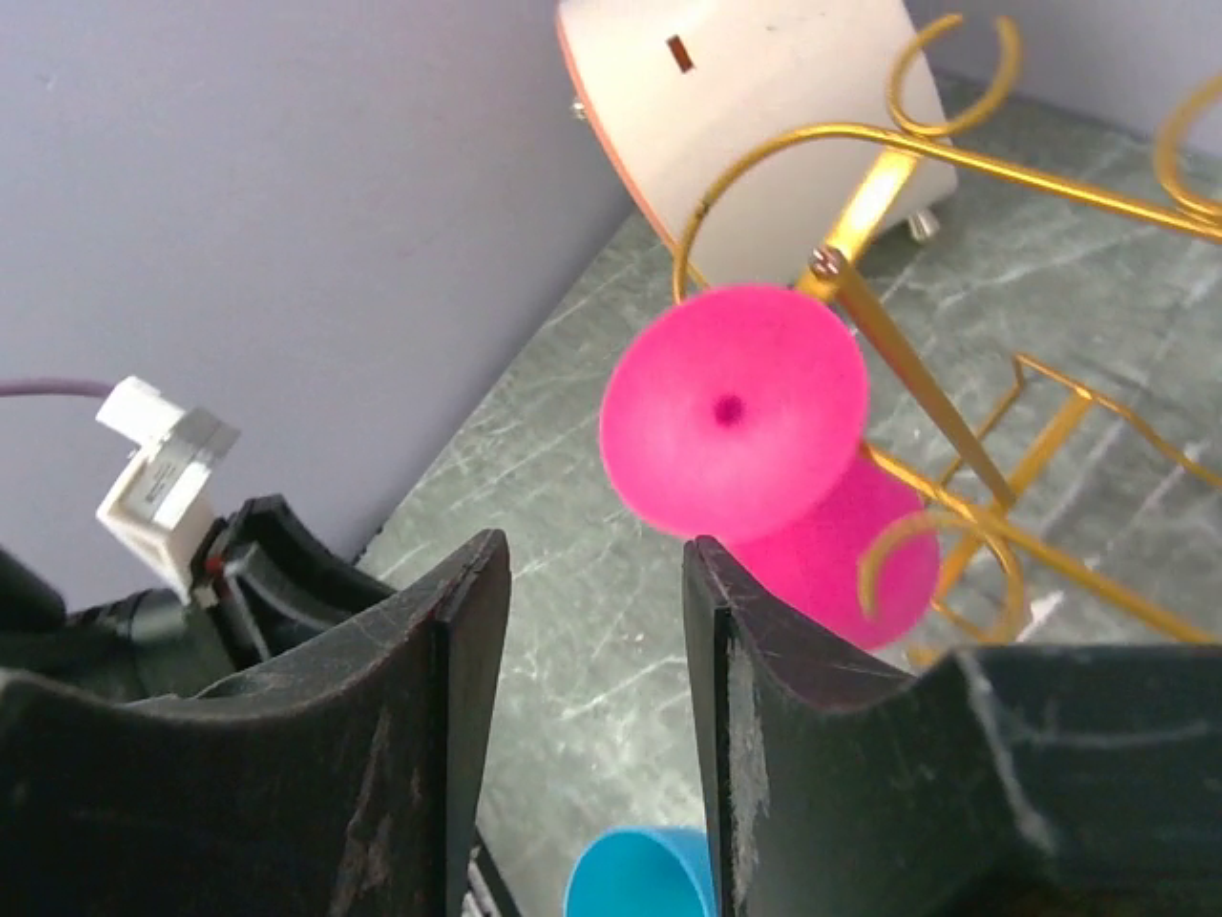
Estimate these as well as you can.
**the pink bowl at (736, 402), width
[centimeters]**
The pink bowl at (736, 402): about 7.4 cm.

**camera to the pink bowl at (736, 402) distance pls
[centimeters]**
Close to 20.7 cm.

